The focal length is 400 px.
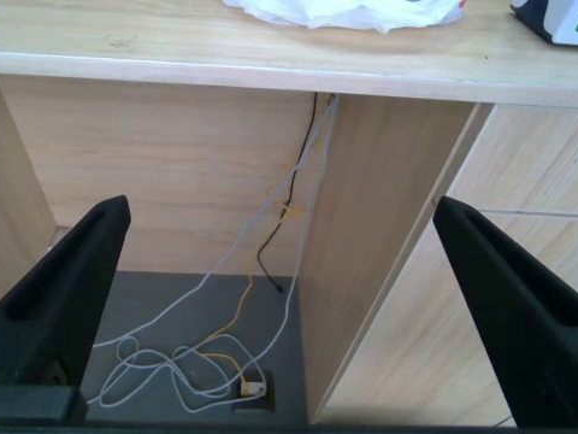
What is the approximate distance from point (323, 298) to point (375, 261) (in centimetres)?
37.4

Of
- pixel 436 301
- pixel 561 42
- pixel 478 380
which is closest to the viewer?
pixel 561 42

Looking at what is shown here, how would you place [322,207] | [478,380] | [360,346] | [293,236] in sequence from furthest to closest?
[293,236] → [322,207] → [478,380] → [360,346]

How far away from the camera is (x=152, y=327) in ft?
3.994

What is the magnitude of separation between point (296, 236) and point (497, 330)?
1140mm

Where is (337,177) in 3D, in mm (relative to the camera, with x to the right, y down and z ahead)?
(104, -84, 891)

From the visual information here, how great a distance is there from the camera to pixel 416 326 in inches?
25.75

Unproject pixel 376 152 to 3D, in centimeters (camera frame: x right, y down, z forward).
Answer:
(13.6, -10.1, 65.5)

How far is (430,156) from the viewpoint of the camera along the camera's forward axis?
47.4cm

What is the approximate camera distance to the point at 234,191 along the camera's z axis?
1.113m

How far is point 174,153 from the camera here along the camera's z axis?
1.017 m

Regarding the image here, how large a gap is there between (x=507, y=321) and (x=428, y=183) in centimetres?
39.2

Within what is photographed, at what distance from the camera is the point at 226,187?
1.101m

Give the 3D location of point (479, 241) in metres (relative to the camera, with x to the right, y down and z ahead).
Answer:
(0.050, 0.007, 0.113)

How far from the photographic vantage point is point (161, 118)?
3.105ft

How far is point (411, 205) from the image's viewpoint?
20.37 inches

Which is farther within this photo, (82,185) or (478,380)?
(82,185)

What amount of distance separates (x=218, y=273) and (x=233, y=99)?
2.117 ft

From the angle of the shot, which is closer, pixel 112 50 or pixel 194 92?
pixel 112 50

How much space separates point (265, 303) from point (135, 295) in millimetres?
420

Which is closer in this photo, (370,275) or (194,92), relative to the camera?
(370,275)

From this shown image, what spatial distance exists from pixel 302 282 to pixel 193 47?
99.2 cm

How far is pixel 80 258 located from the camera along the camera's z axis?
94 mm
